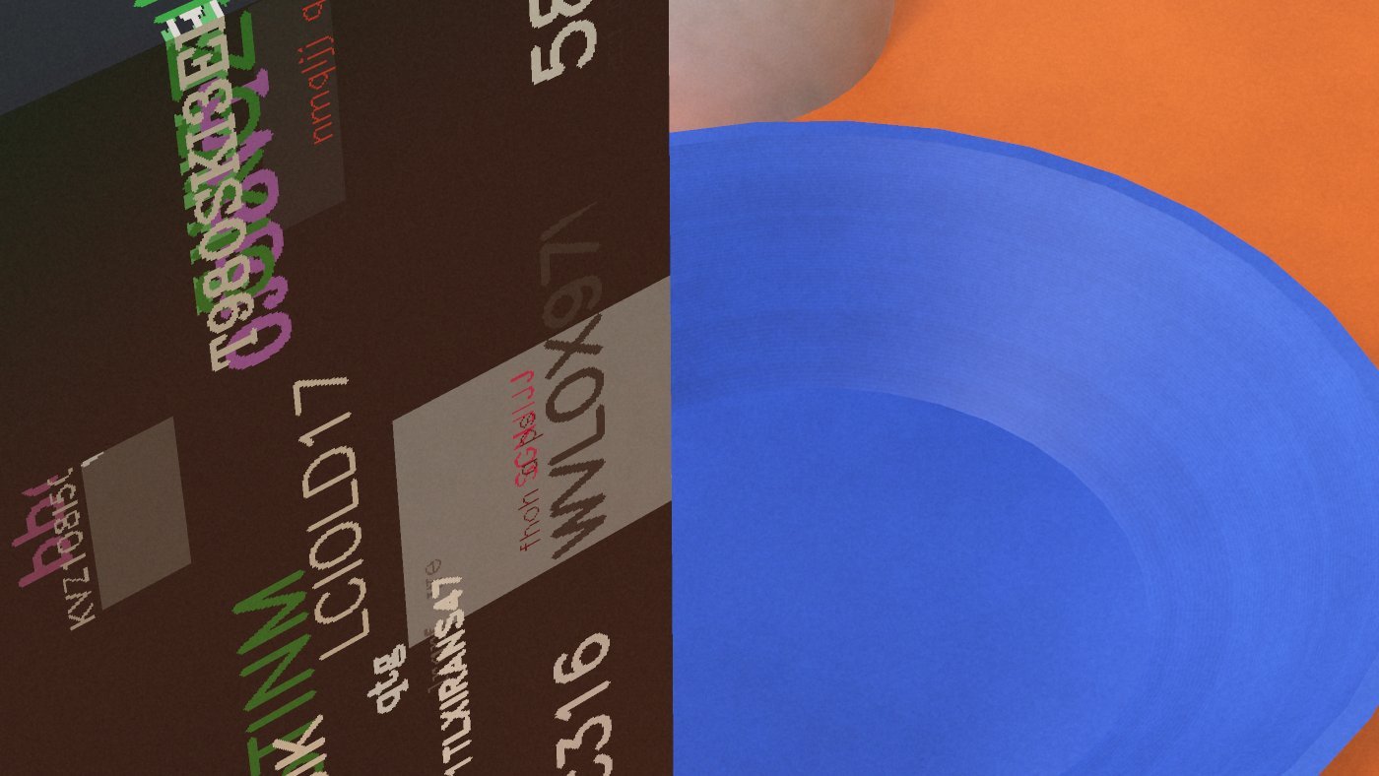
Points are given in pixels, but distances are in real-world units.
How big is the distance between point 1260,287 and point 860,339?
54 millimetres

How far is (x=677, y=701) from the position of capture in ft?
1.454

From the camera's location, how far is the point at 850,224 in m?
0.493

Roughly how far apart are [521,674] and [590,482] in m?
0.017

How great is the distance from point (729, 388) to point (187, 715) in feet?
0.754

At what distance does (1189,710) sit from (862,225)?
3.56 inches

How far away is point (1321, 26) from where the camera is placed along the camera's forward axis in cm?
55.6

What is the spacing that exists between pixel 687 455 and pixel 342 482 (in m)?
0.219

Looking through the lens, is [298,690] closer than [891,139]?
Yes

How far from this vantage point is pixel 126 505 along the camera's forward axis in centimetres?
24.5

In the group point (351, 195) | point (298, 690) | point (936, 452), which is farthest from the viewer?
point (936, 452)

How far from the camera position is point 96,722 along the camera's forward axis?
0.255 m

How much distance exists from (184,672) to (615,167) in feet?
0.153

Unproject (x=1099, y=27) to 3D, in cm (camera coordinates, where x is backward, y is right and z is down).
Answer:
(-55.6, 6.2, -5.5)

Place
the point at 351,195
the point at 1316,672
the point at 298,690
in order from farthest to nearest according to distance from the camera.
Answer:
the point at 1316,672 → the point at 298,690 → the point at 351,195

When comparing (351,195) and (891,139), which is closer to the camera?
(351,195)

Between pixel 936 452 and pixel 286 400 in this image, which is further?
pixel 936 452

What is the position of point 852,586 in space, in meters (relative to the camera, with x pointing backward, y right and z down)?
(-0.458, 0.020, 0.025)

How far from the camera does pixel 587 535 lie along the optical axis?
28.1cm

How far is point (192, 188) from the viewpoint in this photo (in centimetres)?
23.4

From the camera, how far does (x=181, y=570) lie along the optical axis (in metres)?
0.252

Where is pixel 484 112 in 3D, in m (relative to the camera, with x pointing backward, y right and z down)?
(-0.248, -0.014, -0.019)

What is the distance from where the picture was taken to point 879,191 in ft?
1.618
